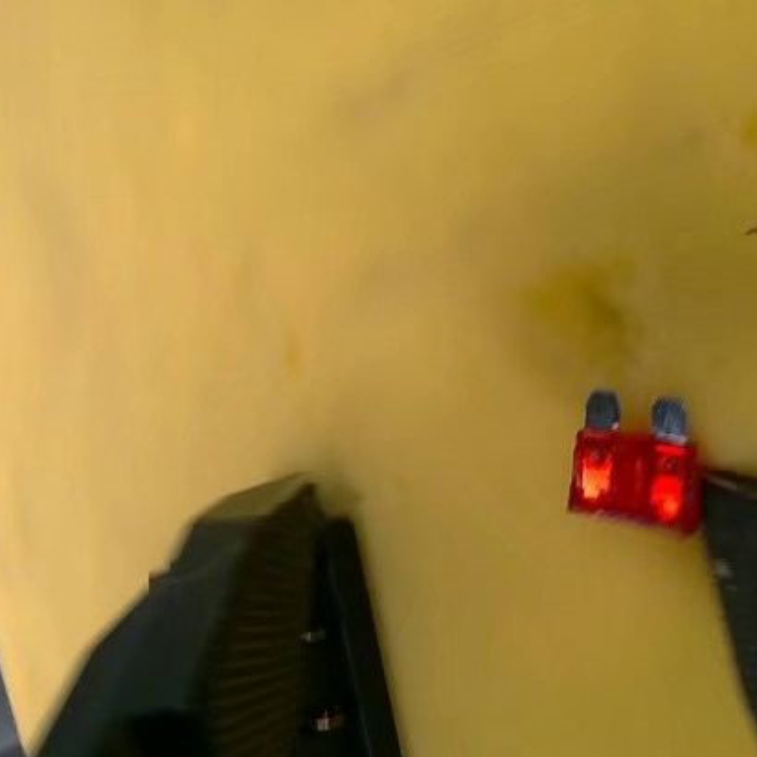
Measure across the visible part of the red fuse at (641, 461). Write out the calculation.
Actual size ≈ 1.6 cm
Opposite edges: (573, 453), (701, 469)
Apparent size = √((701 - 573)² + (469 - 453)²) = 129 px
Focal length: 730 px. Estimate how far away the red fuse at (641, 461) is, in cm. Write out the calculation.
Depth = focal length × actual size / apparent size = 730 × 1.6 / 129 = 9.1 cm
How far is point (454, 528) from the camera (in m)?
0.11
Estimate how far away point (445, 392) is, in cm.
10.9
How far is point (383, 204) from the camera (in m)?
0.11
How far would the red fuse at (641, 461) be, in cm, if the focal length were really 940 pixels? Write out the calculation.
Depth = focal length × actual size / apparent size = 940 × 1.6 / 129 = 11.7 cm
